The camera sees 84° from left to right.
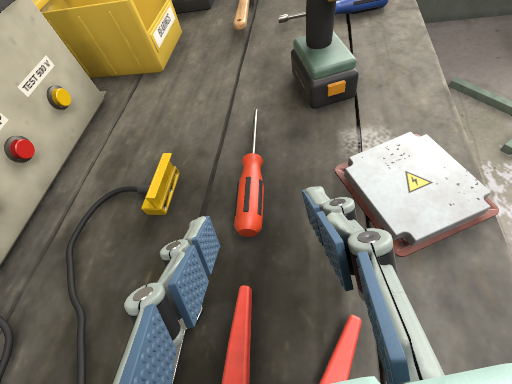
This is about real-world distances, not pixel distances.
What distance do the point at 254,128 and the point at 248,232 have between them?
6.05 inches

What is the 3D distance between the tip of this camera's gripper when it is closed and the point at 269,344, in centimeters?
13.9

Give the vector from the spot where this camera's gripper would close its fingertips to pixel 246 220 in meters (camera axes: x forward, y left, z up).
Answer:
(0.123, 0.012, -0.005)

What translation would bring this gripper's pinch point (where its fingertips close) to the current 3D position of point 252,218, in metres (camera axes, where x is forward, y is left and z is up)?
(0.125, 0.006, -0.003)

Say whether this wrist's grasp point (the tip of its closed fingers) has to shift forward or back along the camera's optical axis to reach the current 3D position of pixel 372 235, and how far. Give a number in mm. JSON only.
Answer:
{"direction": "back", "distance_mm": 62}

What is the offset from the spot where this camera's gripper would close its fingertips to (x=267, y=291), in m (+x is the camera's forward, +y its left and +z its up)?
(0.108, -0.009, -0.073)

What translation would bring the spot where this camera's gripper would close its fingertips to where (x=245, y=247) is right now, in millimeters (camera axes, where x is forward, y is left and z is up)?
(138, 14, -36)

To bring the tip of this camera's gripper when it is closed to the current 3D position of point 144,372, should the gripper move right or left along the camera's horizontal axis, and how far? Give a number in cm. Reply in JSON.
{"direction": "left", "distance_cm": 3.5}

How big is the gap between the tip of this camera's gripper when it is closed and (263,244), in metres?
0.14

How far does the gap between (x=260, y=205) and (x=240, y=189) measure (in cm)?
3.0

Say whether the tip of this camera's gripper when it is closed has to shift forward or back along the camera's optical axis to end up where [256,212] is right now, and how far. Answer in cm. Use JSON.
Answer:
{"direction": "forward", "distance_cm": 13.0}

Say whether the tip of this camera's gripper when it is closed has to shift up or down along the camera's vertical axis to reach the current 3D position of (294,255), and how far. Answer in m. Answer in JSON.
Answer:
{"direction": "down", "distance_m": 0.042}

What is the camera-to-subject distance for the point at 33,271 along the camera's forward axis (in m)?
0.34

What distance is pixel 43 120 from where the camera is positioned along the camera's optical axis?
39.4 cm

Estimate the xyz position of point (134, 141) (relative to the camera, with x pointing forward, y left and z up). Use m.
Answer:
(0.435, 0.188, 0.078)

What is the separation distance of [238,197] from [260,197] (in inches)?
0.96

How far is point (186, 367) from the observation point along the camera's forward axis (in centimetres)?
25.2

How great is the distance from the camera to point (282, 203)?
0.33m

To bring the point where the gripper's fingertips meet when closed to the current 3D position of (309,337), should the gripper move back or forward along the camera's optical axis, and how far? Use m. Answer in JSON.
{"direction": "forward", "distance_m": 0.080}

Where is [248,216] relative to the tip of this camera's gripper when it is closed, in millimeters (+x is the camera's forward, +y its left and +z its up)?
(125, 10, -1)
